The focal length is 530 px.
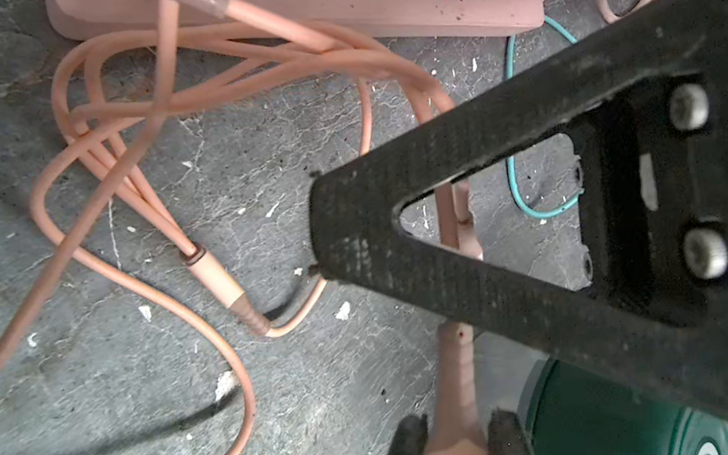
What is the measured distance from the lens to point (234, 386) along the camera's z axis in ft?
0.707

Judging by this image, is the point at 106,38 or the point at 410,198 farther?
the point at 106,38

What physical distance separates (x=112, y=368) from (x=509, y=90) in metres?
0.163

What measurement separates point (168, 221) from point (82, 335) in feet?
0.132

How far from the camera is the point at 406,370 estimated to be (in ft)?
0.846

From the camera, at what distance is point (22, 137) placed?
0.180 m

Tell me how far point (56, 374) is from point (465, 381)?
0.488 ft

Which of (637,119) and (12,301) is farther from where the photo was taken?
(12,301)

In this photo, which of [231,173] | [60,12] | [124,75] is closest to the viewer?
[60,12]

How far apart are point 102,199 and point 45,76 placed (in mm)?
54

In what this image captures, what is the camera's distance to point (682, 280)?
79 millimetres

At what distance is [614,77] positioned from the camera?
0.078 metres

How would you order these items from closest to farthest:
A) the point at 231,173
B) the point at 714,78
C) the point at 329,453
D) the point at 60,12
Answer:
1. the point at 714,78
2. the point at 60,12
3. the point at 231,173
4. the point at 329,453

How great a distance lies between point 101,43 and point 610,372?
17.1cm

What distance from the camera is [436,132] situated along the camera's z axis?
88 mm

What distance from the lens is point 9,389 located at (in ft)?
0.594

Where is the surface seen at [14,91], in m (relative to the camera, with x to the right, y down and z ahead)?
(-0.104, -0.041, 0.179)

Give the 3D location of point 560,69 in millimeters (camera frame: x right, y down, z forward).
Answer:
(33, -25, 81)

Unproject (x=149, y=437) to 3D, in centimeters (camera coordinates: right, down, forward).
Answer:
(-6.8, 6.3, 20.1)

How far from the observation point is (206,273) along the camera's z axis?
206 millimetres

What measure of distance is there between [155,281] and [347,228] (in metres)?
0.129

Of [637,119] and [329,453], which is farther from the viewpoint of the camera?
[329,453]

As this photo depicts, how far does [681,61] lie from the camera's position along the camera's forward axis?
73 mm
